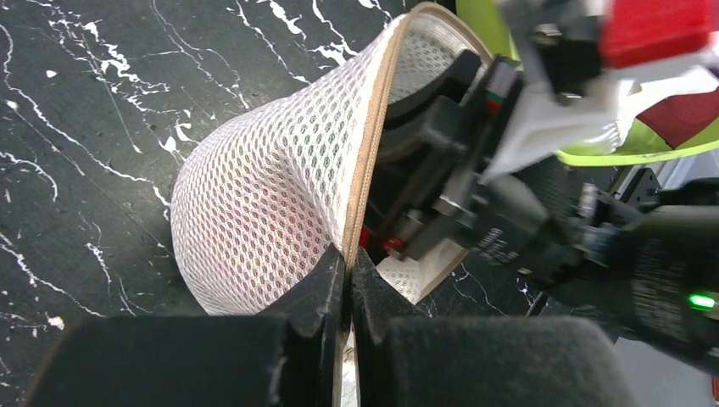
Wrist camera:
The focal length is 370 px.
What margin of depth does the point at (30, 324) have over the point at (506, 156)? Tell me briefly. 7.9 centimetres.
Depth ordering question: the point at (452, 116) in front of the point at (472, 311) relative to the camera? Yes
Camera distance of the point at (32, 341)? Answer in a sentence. The depth is 20.7 centimetres.
